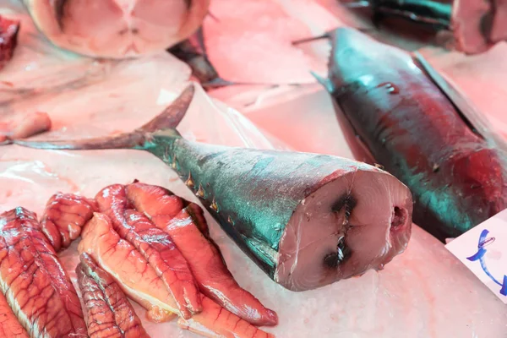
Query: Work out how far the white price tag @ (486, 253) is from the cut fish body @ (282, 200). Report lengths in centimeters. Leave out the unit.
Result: 24.5
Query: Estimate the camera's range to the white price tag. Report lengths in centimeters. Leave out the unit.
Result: 66.9
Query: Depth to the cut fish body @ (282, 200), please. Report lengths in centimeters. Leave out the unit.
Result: 57.3
